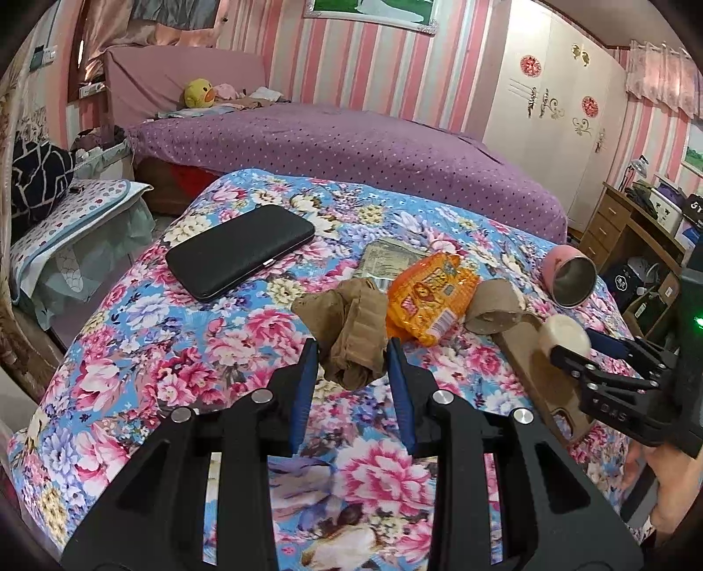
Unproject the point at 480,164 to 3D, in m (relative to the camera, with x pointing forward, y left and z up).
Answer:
(0.969, -0.541, 0.482)

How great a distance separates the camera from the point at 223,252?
0.778 ft

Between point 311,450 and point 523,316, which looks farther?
point 523,316

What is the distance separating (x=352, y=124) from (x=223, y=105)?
95.5 cm

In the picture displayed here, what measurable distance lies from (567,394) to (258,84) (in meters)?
3.079

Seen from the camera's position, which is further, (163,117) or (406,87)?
(406,87)

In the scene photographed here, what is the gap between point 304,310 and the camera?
0.440 ft

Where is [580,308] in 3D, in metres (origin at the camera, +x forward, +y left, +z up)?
(0.288, -0.332, -0.042)

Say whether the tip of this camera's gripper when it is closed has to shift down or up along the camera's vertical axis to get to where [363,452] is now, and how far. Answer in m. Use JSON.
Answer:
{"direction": "down", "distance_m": 0.069}

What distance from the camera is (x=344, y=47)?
6.507 feet

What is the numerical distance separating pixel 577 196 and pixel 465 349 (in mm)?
2930

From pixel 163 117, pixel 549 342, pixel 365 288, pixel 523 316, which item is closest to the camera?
pixel 365 288

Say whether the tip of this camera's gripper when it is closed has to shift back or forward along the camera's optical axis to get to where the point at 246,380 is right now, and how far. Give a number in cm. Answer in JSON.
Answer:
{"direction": "forward", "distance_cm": 3.3}

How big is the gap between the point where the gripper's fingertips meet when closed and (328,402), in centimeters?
5.8

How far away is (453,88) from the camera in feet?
6.947

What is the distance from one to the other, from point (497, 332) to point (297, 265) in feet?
0.661

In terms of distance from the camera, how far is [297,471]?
124mm

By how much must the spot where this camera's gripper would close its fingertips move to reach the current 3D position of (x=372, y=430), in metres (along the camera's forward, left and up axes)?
(0.021, -0.014, -0.060)

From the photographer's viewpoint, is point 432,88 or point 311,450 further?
point 432,88

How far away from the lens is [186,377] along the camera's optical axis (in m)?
0.150

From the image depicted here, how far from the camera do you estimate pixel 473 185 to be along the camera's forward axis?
86.9 cm

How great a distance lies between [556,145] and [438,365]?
106.58 inches

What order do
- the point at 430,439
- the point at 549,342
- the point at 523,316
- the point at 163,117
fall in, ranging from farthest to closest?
the point at 163,117, the point at 523,316, the point at 549,342, the point at 430,439

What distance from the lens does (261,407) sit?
68 mm

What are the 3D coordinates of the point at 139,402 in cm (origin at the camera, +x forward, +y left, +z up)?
(12.3, 13.7, -8.0)

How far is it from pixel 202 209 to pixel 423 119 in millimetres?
2764

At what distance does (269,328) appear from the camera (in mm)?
198
